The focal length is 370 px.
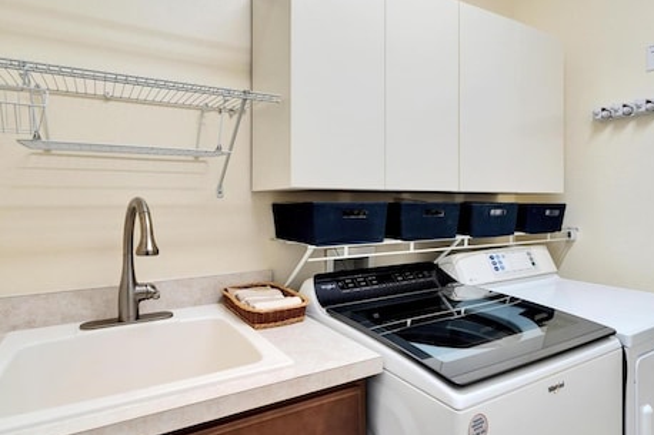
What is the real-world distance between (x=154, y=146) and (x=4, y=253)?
0.58 meters

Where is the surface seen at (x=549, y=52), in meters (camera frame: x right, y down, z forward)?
(1.12, -0.85, 2.03)

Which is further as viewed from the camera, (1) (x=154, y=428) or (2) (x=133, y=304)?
(2) (x=133, y=304)

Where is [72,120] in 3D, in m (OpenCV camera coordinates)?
(-0.86, -0.33, 1.15)

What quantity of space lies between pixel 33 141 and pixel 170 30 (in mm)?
665

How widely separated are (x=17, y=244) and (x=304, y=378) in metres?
0.99

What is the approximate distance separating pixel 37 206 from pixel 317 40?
108cm

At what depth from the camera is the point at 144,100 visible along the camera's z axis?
1.25 metres

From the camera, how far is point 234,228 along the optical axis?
150 cm

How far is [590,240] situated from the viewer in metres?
2.15

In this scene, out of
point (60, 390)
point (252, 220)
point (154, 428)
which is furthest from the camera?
point (252, 220)

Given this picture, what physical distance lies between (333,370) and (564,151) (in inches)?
78.0

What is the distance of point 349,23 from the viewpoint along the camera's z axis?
1.33m

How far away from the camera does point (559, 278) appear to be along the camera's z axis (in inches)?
83.4

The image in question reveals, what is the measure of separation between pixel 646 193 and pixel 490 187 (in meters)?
0.79

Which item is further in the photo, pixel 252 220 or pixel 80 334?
pixel 252 220

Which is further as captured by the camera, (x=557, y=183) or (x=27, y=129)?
(x=557, y=183)

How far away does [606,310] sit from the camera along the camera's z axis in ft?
5.11

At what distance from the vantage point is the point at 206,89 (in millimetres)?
1159

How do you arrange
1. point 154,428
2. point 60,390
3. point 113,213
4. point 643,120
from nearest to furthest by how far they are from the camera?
1. point 154,428
2. point 60,390
3. point 113,213
4. point 643,120

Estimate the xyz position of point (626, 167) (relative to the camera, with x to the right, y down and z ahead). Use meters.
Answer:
(1.45, -0.25, 2.02)

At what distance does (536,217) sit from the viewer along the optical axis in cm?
204

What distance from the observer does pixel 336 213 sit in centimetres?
136
